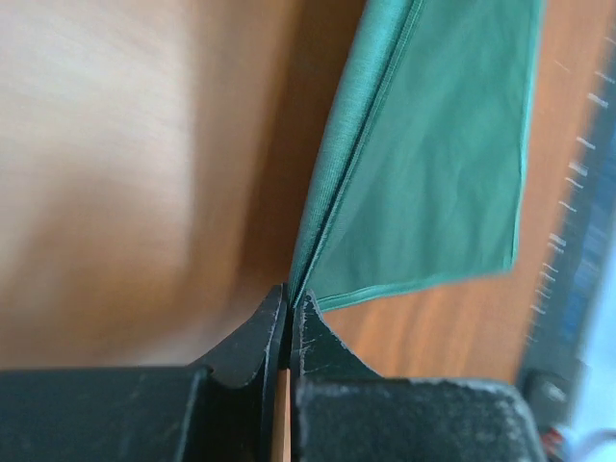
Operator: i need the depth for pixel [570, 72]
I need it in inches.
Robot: 12
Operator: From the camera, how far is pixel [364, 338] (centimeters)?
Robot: 22
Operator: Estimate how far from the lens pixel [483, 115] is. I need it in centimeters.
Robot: 25
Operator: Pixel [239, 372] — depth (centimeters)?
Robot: 7
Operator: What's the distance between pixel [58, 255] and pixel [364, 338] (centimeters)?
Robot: 16
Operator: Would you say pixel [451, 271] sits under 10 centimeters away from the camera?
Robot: nope
